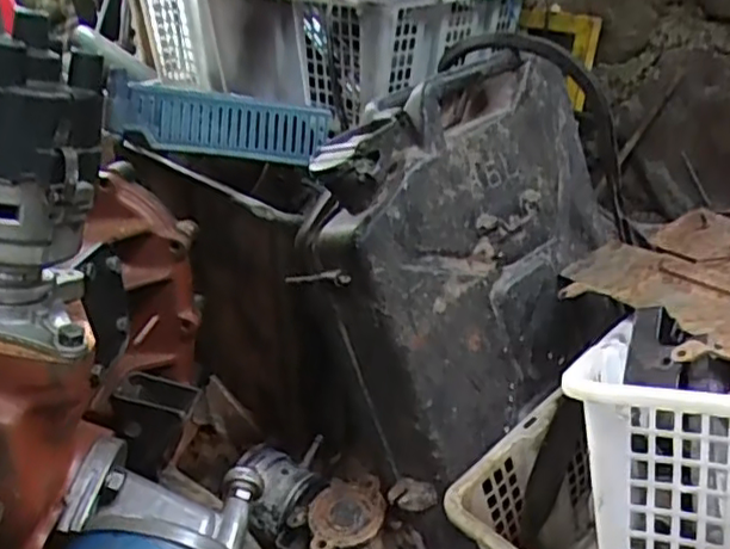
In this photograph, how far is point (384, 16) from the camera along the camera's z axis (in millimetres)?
785

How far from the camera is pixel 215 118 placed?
28.70 inches

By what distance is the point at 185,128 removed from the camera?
71.3 cm

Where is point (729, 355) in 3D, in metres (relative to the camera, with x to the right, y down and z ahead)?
(0.252, 0.056, 0.502)

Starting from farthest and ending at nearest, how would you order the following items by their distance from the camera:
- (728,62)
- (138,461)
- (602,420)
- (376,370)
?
(728,62), (376,370), (138,461), (602,420)

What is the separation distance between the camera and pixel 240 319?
0.888 meters

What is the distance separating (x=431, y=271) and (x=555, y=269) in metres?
0.162

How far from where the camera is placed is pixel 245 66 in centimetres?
92.3

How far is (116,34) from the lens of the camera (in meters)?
1.564

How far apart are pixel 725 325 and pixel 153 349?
0.461m

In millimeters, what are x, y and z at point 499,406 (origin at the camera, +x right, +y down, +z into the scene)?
(125, 123, 674)

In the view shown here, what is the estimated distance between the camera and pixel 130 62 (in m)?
1.517

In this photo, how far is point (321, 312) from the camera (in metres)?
0.672

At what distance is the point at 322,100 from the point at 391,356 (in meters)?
0.376

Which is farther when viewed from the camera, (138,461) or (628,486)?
(138,461)

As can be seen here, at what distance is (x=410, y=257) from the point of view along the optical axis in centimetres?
62.1

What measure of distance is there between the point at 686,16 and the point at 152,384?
0.637m

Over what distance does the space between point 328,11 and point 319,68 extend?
0.224 ft

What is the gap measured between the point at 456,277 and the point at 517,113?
174mm

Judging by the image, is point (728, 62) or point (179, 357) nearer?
point (179, 357)

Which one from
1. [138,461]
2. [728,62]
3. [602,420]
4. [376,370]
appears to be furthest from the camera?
[728,62]

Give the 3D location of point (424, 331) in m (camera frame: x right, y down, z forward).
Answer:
(0.051, 0.049, 0.630)
